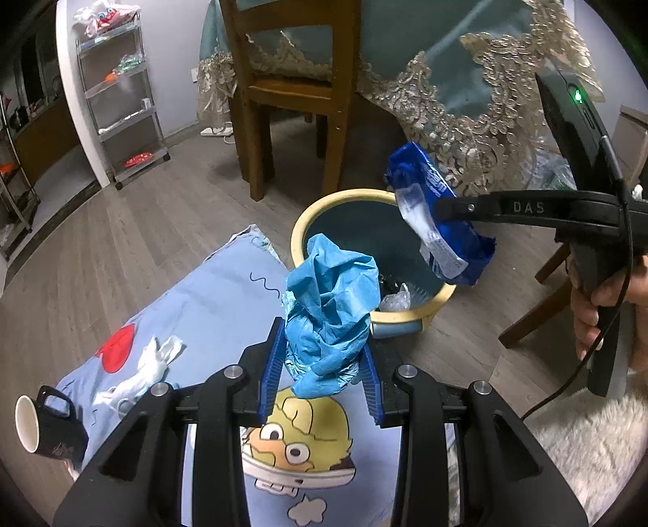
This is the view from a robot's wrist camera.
How much distance separates the camera from the crumpled blue glove located at 332,312? Answer: 0.098 m
Work out how far the spot at 467,104 is from the camera's viewpoint. Answer: 0.263 m
Of the spot at 422,156 and the spot at 196,263, which lies nearer to the camera? Answer: The spot at 422,156
What's the extra depth of the spot at 439,318 beyond the spot at 450,199? Answer: 0.398 m
Quick one: depth of the spot at 252,461? Answer: 0.205 m
Compute the depth of the spot at 112,292 in camera coordinates. Answer: 0.582 m
what is distance between the spot at 112,292 and the crumpled blue glove located at 332,312 Answer: 0.826 m
